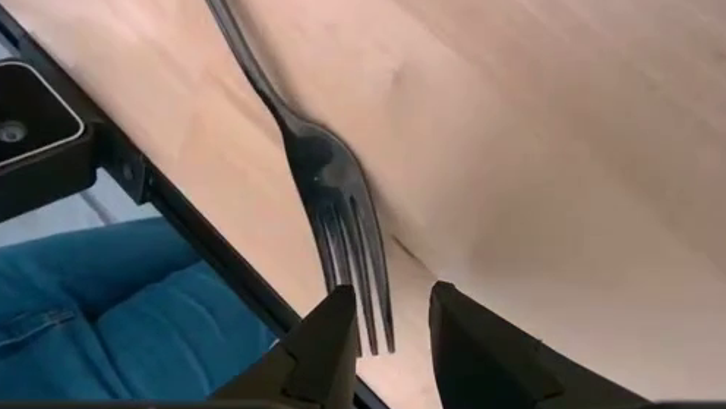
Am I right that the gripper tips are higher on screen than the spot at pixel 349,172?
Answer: no
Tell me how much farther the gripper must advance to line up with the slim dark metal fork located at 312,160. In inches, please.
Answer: ~0.9 inches
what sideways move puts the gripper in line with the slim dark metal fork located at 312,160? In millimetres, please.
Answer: left 21 millimetres
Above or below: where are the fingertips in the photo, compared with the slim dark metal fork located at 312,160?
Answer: below
